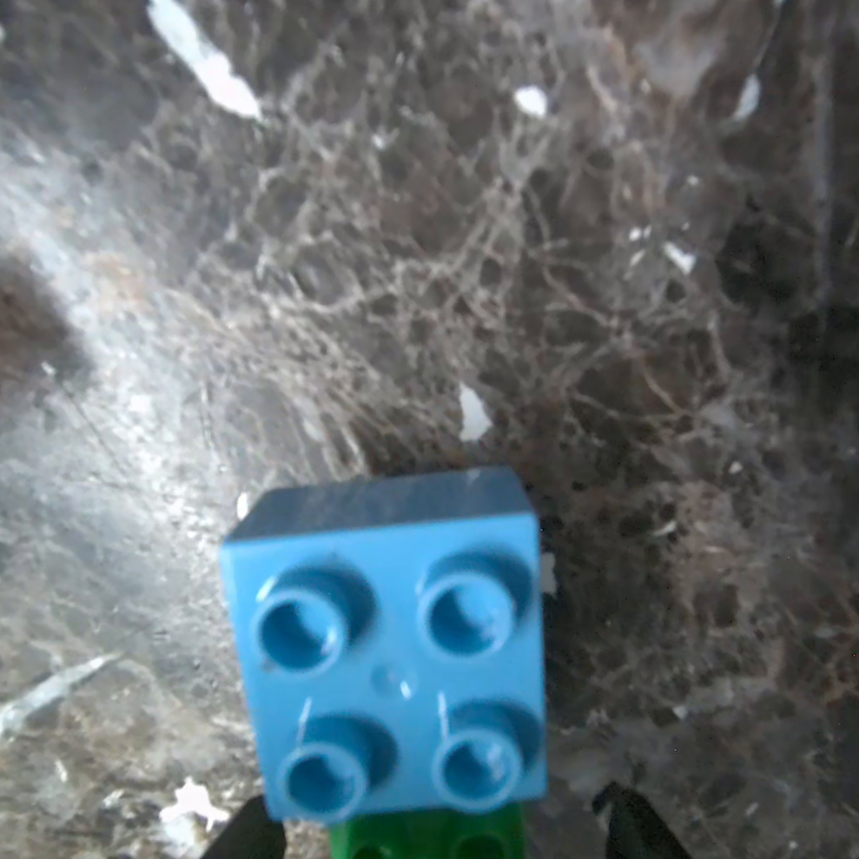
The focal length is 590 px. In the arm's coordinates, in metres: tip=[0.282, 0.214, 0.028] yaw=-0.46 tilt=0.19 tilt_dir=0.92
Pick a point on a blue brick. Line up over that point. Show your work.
Blue brick: pixel (380, 582)
Going straight down, the gripper lands at: (436, 824)
Error right in the image ≈ -0.007 m
Error up in the image ≈ 0.051 m
Image right, in the arm's axes = (cos(yaw), sin(yaw)) = (cos(-0.46), sin(-0.46)) = (0.896, -0.444)
Image up, in the arm's axes = (-sin(yaw), cos(yaw)) = (0.444, 0.896)
Move = error right × image right + error up × image up = -0.007 × (0.896, -0.444) + 0.051 × (0.444, 0.896) = (0.016, 0.049) m
Goal = tip + move = (0.282, 0.214) + (0.016, 0.049) = (0.298, 0.263) m
Length of the move = √(0.016² + 0.049²) = 0.052 m
Lined up before moving (within 0.02 m)? 0.052 ≥ 0.02, so no
